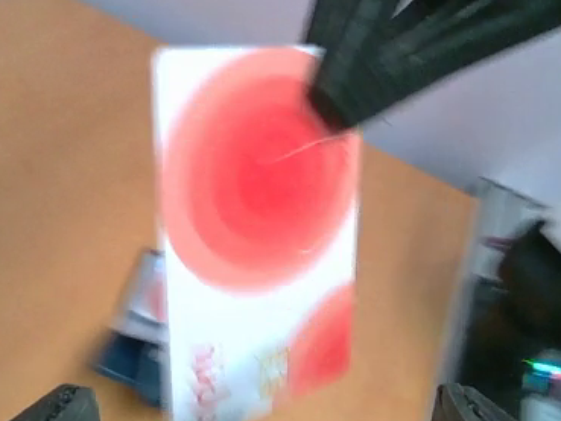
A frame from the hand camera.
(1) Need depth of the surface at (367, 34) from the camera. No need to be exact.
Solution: 12 cm
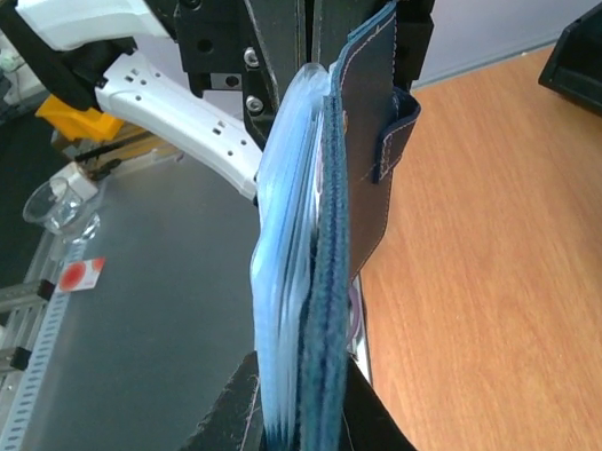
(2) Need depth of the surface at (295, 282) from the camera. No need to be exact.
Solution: 7 cm
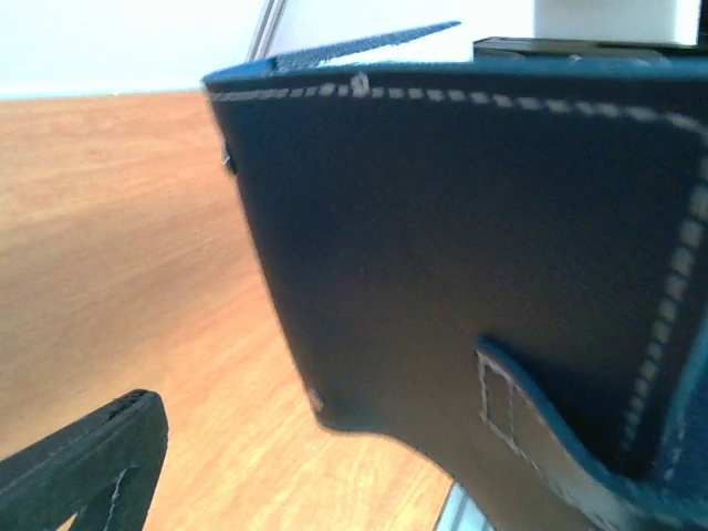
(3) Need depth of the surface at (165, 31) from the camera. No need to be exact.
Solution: 69 cm
